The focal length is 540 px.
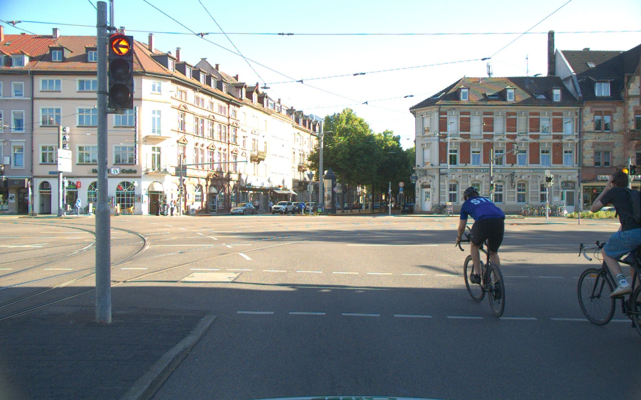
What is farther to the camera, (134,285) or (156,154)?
(156,154)

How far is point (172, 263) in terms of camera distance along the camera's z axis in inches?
461

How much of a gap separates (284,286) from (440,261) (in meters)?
5.17

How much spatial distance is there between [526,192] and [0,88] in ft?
188

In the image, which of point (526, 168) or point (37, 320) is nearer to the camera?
point (37, 320)

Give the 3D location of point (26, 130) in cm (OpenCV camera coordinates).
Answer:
(-3162, -673, 5697)

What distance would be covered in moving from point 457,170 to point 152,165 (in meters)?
32.6

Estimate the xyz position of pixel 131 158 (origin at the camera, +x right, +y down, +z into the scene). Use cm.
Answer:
(-2074, -387, 5748)

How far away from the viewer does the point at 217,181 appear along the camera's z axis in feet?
228

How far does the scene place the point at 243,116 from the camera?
77.9 m

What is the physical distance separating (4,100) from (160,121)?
52.8 feet

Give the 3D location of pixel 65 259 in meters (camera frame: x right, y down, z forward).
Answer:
(-5.98, 1.39, 12.40)

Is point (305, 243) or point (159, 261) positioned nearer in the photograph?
point (159, 261)

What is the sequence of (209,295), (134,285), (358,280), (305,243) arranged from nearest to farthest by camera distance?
(209,295) < (134,285) < (358,280) < (305,243)

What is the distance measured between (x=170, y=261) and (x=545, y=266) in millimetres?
8458

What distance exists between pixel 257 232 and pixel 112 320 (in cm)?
1608

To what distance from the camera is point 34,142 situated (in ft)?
187

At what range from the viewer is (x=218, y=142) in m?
70.6

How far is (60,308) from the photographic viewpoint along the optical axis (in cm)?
692

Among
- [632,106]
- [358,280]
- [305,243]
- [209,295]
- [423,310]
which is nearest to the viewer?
[423,310]

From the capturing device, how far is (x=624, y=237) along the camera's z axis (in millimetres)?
6029

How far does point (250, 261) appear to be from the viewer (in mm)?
12140

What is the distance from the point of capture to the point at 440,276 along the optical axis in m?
10.5
